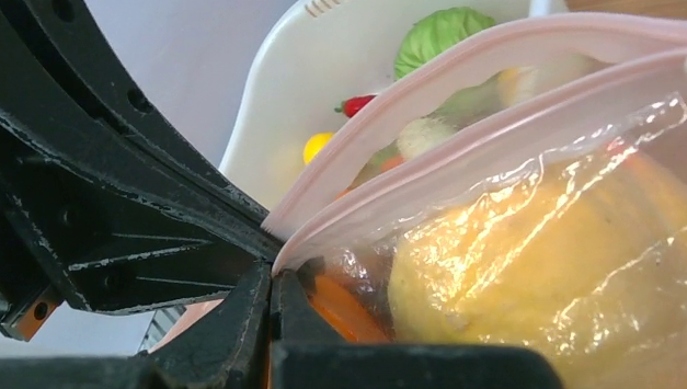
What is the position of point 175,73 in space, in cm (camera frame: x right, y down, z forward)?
(-28.0, -20.1, 76.6)

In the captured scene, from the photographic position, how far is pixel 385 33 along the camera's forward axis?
0.513m

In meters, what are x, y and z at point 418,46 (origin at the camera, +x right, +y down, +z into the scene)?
(0.063, -0.129, 0.427)

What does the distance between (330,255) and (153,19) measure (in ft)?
2.386

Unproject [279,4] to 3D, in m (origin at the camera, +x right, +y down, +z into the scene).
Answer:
(-0.119, -0.347, 0.871)

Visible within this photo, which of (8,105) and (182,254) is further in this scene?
(182,254)

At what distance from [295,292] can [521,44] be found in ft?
0.299

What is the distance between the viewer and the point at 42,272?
149 mm

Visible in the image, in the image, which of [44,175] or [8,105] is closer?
[8,105]

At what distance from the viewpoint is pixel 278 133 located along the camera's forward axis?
0.558 meters

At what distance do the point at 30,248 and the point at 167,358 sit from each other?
0.299 feet

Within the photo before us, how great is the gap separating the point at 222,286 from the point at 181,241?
2.1cm

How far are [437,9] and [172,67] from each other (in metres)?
0.478

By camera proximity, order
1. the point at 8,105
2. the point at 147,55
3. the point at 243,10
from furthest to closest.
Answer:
the point at 243,10 → the point at 147,55 → the point at 8,105

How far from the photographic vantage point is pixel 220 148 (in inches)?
32.53

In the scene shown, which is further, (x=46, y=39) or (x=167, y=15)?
(x=167, y=15)

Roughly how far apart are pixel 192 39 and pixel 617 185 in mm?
775

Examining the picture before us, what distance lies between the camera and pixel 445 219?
5.07 inches

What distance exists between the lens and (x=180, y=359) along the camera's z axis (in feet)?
0.237

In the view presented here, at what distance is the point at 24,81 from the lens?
0.370 feet

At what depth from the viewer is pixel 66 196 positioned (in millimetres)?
136

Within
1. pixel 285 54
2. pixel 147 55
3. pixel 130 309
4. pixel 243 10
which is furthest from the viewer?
pixel 243 10

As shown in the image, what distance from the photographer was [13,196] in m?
0.121
